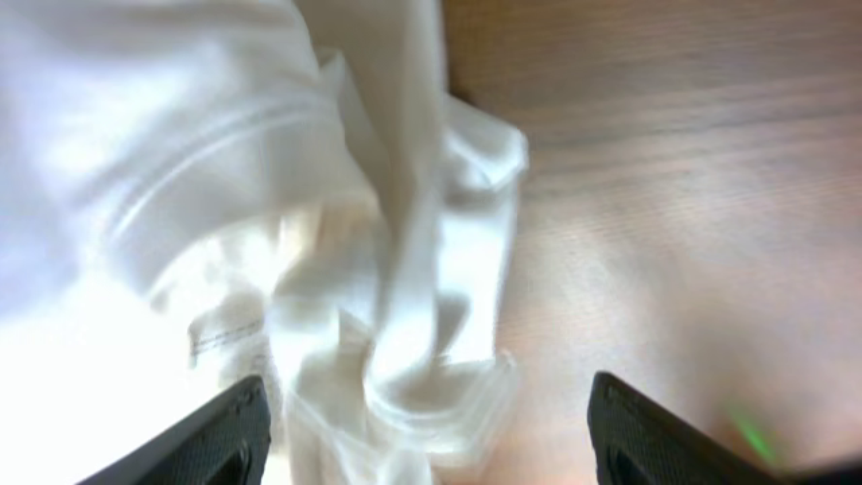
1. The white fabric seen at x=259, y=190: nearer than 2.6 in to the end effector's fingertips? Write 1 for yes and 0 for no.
0
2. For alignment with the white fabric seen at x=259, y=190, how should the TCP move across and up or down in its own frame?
left by 2.2 in, then up by 0.9 in
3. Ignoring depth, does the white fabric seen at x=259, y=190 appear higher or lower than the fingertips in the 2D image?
higher
